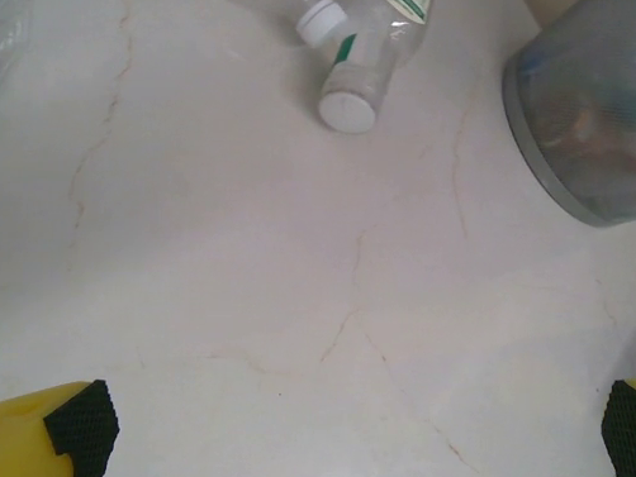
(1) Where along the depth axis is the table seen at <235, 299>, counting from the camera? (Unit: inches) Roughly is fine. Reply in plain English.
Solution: In camera coordinates, the table seen at <235, 299> has a depth of 11 in.
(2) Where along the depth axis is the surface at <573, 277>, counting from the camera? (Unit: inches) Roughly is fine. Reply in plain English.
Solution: In camera coordinates, the surface at <573, 277> has a depth of 17 in.
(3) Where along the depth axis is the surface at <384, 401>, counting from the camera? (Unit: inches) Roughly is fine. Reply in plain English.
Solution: In camera coordinates, the surface at <384, 401> has a depth of 12 in.
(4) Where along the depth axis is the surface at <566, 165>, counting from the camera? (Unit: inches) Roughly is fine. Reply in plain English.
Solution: In camera coordinates, the surface at <566, 165> has a depth of 17 in.
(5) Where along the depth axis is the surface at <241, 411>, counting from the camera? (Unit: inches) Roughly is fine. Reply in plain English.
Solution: In camera coordinates, the surface at <241, 411> has a depth of 10 in.
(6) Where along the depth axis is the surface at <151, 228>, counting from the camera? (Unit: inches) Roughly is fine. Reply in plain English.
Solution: In camera coordinates, the surface at <151, 228> has a depth of 10 in.
